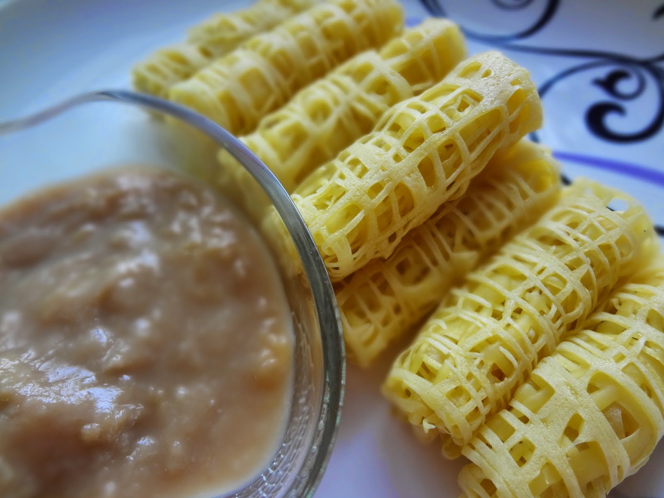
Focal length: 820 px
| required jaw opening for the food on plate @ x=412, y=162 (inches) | 1.2 |
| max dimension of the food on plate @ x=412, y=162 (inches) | 3.3 |
